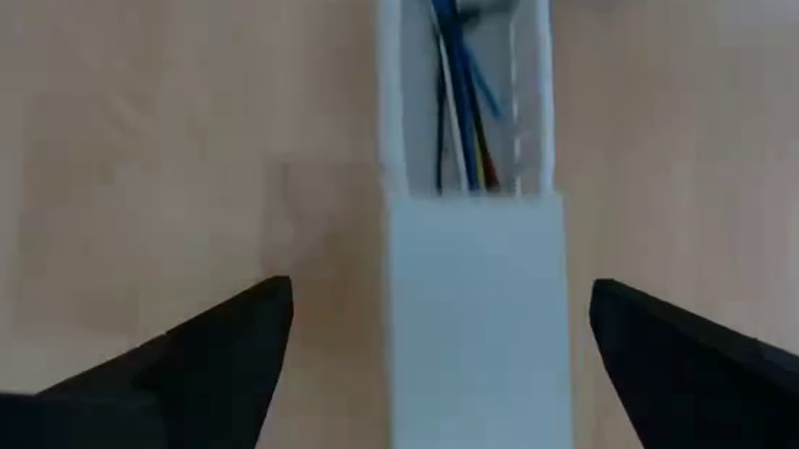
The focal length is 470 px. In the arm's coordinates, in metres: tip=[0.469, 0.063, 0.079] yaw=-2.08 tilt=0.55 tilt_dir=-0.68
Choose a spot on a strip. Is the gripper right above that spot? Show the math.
Strip: pixel (474, 316)
Going straight down, the gripper lands at: (422, 297)
Offset right in the picture ≈ 0.015 m
Offset up in the picture ≈ -0.005 m
Picture right, in the arm's axes = (cos(yaw), sin(yaw)) = (cos(-2.08), sin(-2.08)) = (-0.487, -0.873)
Picture up, in the arm's axes = (-sin(yaw), cos(yaw)) = (0.873, -0.487)
Move = offset right * picture right + offset up * picture up = 0.015 * (-0.487, -0.873) + (-0.005) * (0.873, -0.487) = (-0.012, -0.011) m
New position = tip + move = (0.469, 0.063) + (-0.012, -0.011) = (0.457, 0.052) m
Distance to move = sqrt((-0.012)^2 + (-0.011)^2) = 0.016 m
Lined up (within 0.02 m)? 0.016 < 0.02, so yes
